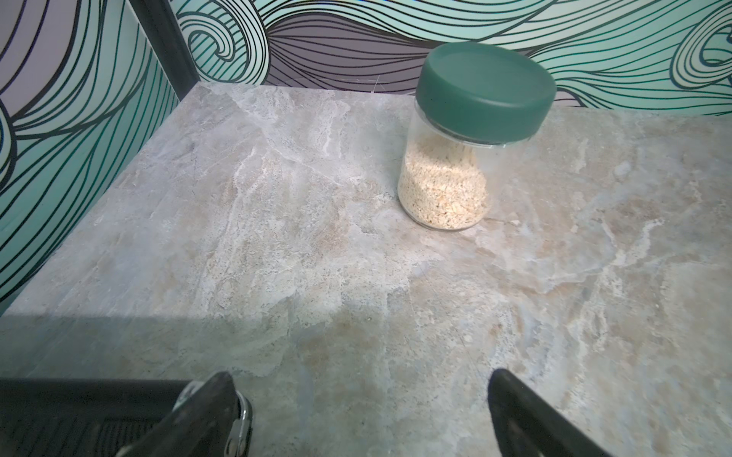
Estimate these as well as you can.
The green-lidded jar @ (456, 158), left or right of the fingertips, and how much? Answer in cm. Positive means right.
Answer: 6.3
How much up or down, in end-effector terms, separates the jaws' aim from the green-lidded jar @ (456, 158)? Answer in cm. Positive means up.
Answer: 5.3
How far does the hand need to go straight ahead to be even with the green-lidded jar @ (456, 158)? Answer in cm.
Answer: 11.1
